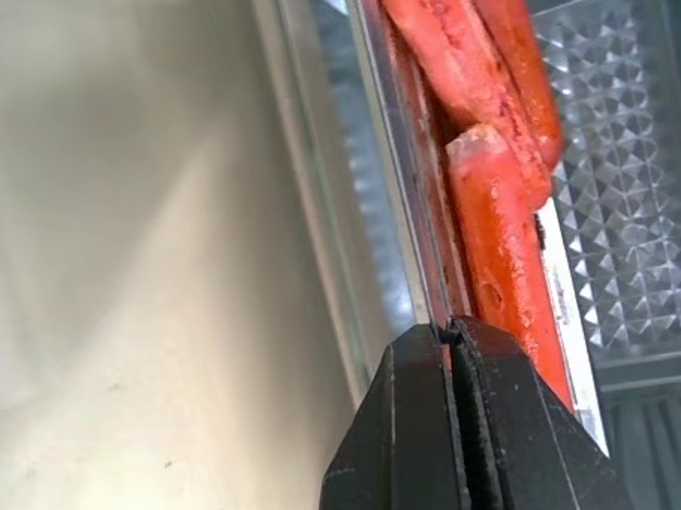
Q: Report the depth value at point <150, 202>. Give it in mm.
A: 191 millimetres
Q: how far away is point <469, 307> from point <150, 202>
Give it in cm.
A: 11.9 centimetres
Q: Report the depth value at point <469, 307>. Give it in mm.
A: 111 millimetres
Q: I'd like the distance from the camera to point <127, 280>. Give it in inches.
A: 7.0 inches
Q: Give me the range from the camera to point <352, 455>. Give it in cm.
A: 6.5 centimetres
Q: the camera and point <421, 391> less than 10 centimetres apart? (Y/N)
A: Y
